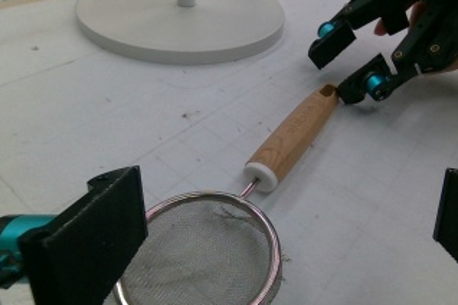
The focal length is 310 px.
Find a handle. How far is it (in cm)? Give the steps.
Location: (281, 150)
Edge pixels: (281, 125), (308, 147)
Size in pixels = √((308 − 281)² + (147 − 125)²) = 35 px
Real size ≈ 2.2 cm
Depth = focal length × real size ÷ size in pixels = 310 × 2.2 ÷ 35 = 19.5 cm
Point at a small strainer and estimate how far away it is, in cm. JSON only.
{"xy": [196, 288], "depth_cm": 13.8}
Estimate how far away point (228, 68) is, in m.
0.272
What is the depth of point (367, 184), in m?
0.194
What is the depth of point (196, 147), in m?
0.200
